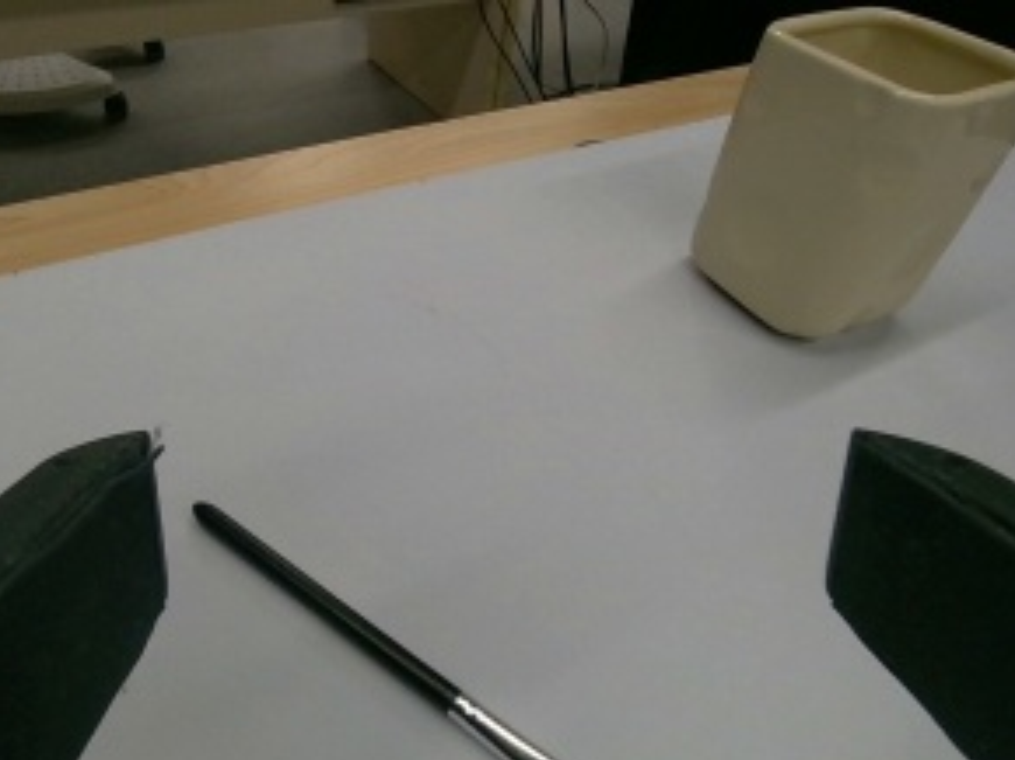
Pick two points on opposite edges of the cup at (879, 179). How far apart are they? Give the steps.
True span ≈ 10.3 cm
Endpoints: (739, 95), (961, 229)
Apparent span = sqrt((961 - 739)^2 + (229 - 95)^2) = 259 px
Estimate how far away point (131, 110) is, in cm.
178.2
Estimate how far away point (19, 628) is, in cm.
6.4
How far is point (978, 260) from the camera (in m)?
0.383
